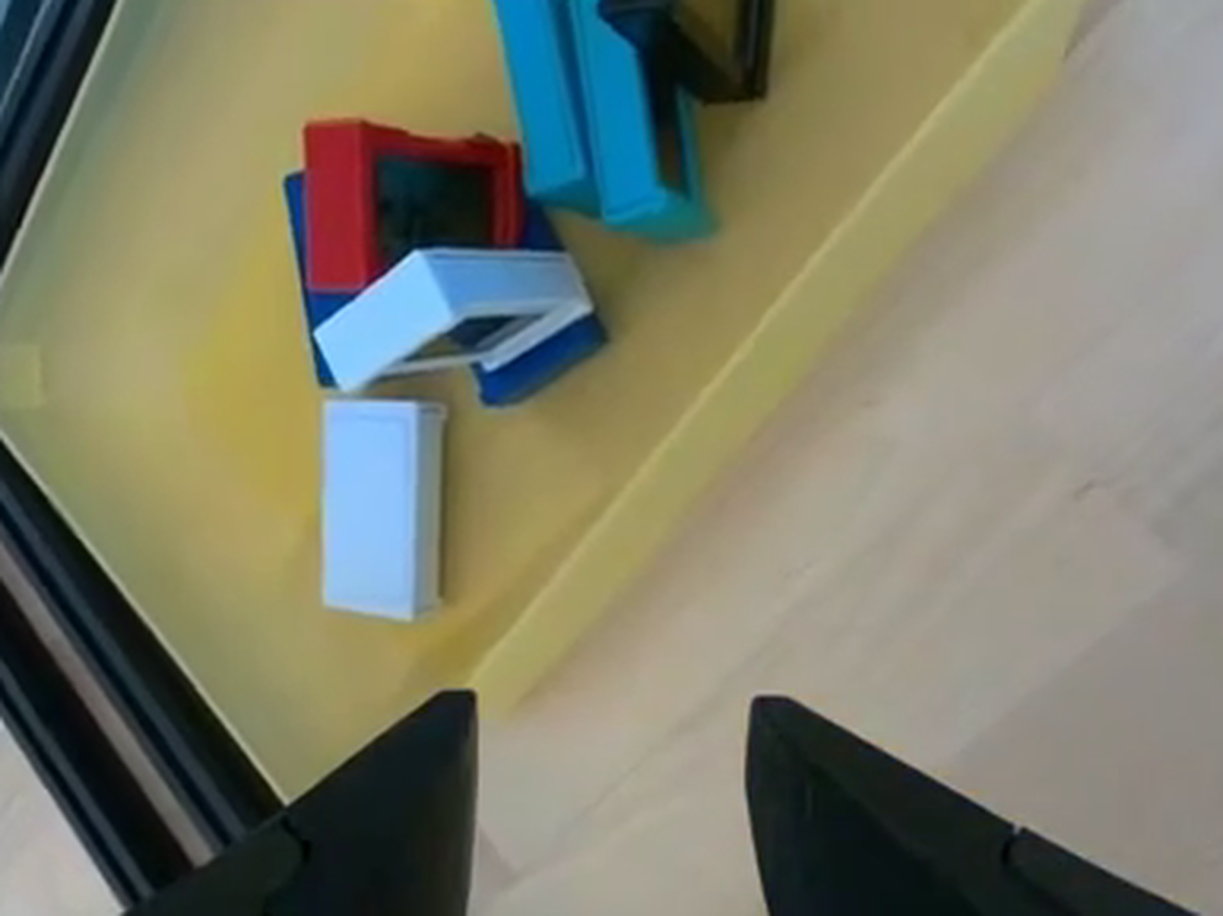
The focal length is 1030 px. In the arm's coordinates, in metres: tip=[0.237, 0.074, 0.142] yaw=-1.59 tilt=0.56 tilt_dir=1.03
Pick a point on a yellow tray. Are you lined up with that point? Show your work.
Yellow tray: at (147, 394)
Going straight down, the gripper lands at: (872, 592)
Offset right in the image ≈ -0.236 m
Offset up in the image ≈ 0.057 m
Image right, in the arm's axes = (cos(yaw), sin(yaw)) = (cos(-1.59), sin(-1.59)) = (-0.019, -1.000)
Image up, in the arm's axes = (-sin(yaw), cos(yaw)) = (1.000, -0.019)
Move = offset right × image right + offset up × image up = -0.236 × (-0.019, -1.000) + 0.057 × (1.000, -0.019) = (0.061, 0.235) m
New position = tip + move = (0.237, 0.074) + (0.061, 0.235) = (0.298, 0.309) m
Distance to move = √(0.061² + 0.235²) = 0.243 m
Lined up (within 0.02 m)? 0.243 ≥ 0.02, so no
